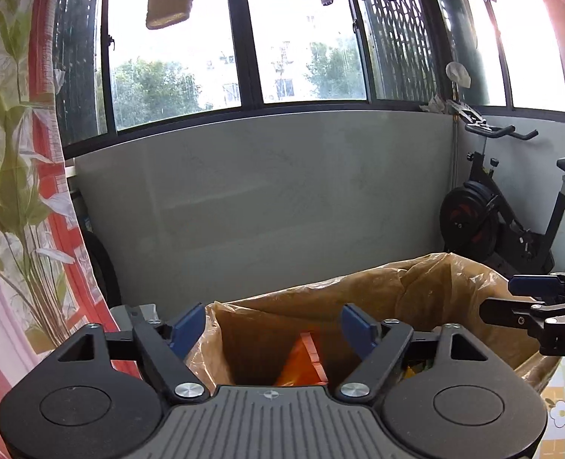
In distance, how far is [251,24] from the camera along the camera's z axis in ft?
4.038

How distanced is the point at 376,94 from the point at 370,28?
0.514 metres

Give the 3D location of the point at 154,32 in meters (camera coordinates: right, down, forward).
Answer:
(-0.653, -1.047, 1.086)

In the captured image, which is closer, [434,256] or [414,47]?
[434,256]

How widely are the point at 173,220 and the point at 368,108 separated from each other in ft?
4.090

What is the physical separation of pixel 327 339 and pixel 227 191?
1.098 metres

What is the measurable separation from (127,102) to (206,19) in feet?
2.021

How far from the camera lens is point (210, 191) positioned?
1.274 metres

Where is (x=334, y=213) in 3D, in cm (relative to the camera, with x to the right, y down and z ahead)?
(28.2, -8.6, 150.1)

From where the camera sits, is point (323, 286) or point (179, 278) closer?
point (323, 286)

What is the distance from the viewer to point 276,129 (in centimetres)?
129.0

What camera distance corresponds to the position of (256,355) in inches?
10.80

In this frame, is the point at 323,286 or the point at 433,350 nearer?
the point at 433,350

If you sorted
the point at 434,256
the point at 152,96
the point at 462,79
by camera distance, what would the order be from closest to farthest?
the point at 434,256 < the point at 152,96 < the point at 462,79

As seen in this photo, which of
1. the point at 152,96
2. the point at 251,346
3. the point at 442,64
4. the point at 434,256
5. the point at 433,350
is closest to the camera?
the point at 433,350

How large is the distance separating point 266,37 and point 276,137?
2.042 feet

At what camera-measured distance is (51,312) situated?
0.376 metres

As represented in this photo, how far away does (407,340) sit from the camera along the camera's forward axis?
0.083 meters

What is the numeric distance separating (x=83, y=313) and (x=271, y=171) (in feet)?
3.423

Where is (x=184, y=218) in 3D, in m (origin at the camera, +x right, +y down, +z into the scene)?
(-0.463, -0.054, 1.267)

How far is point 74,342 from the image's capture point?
70 millimetres

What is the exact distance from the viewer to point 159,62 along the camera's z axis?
3.793 feet

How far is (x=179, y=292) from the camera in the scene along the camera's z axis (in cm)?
135.3
